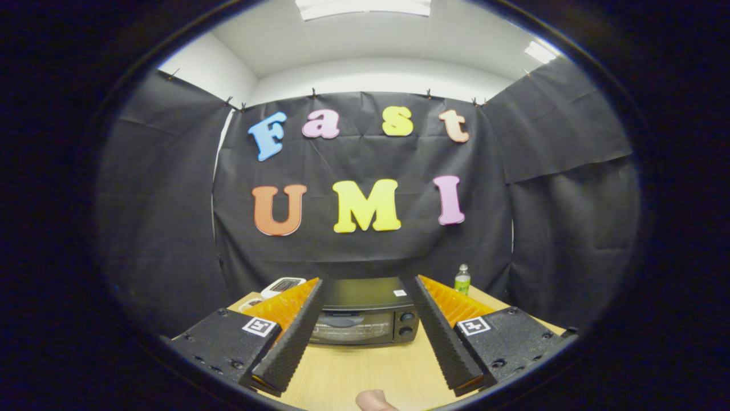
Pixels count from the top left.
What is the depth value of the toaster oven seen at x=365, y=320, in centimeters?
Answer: roughly 36.1 cm
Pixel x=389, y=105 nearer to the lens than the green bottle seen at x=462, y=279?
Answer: no
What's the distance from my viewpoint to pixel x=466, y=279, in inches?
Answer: roughly 21.4 in
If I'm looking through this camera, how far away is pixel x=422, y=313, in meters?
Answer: roughly 0.108 m
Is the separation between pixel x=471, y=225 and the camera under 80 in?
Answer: yes
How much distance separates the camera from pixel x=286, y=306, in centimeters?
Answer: roughly 9.4 cm
